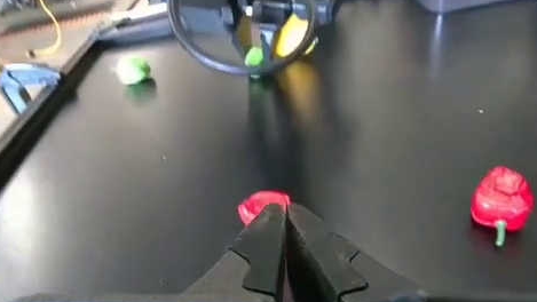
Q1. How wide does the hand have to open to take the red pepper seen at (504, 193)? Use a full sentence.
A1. The width of the red pepper seen at (504, 193) is 3.4cm.

